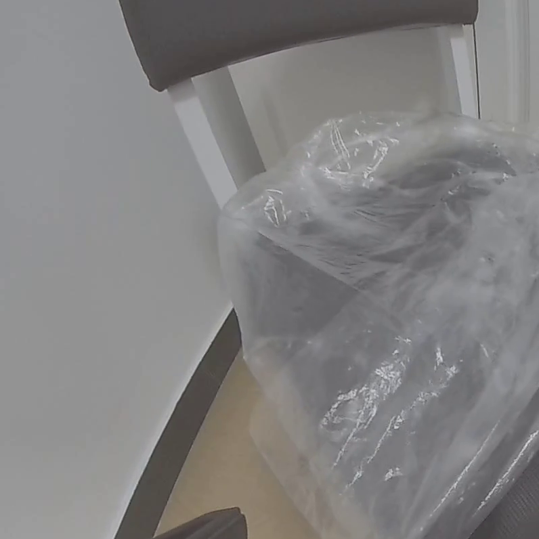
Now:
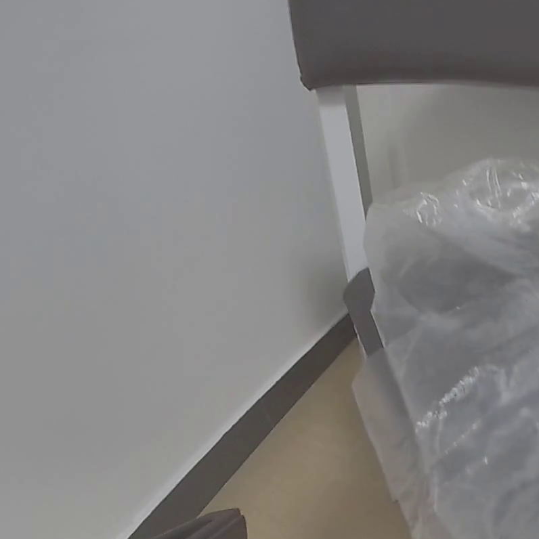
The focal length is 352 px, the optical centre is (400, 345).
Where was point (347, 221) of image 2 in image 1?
[225, 199]
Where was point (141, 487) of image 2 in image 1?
[116, 474]
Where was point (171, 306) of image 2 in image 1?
[93, 304]
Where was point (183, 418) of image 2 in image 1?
[133, 401]
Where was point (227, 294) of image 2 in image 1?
[142, 276]
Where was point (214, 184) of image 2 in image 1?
[102, 175]
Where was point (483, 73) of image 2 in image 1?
[327, 30]
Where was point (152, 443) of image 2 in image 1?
[113, 433]
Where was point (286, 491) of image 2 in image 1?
[243, 441]
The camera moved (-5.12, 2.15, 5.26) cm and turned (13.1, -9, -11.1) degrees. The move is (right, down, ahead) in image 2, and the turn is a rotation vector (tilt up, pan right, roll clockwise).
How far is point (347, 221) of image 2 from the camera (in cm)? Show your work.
Match in image 1: (225, 199)
Lens distortion: too large to triangulate
Depth by eye ≈ 32.7 cm
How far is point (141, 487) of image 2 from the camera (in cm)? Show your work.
Match in image 1: (116, 474)
Lens distortion: too large to triangulate
Depth by eye ≈ 47.7 cm
